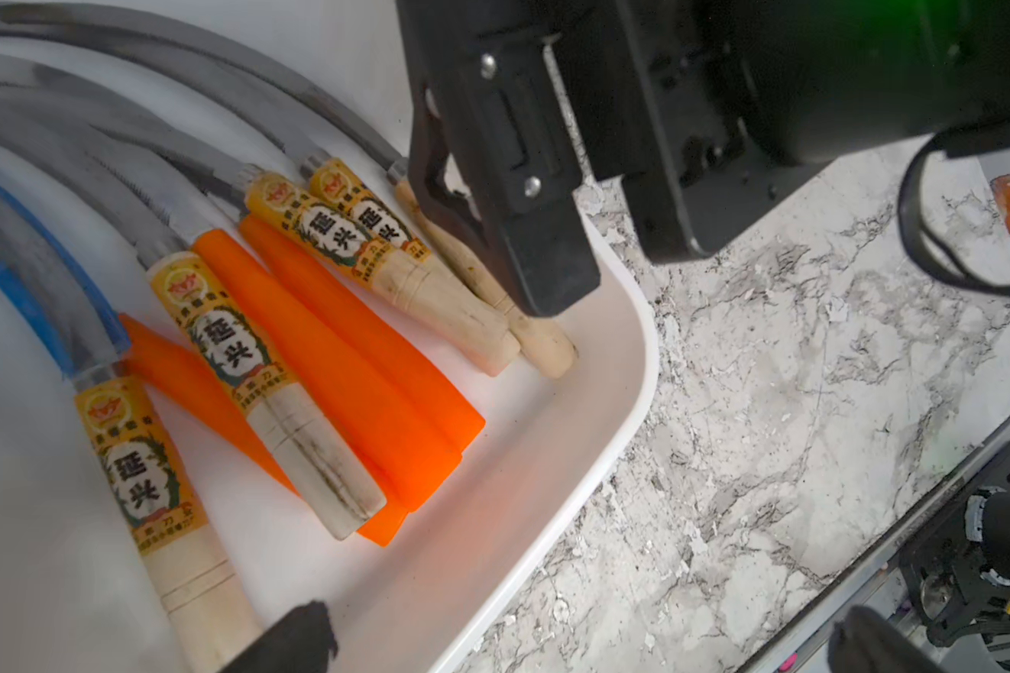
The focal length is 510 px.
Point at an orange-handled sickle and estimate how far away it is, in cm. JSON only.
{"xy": [390, 434], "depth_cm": 23.2}
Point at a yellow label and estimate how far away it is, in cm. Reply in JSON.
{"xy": [134, 450], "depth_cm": 19.5}
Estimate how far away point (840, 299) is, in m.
0.420
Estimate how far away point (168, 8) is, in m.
0.252
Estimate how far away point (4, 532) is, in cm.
19.5
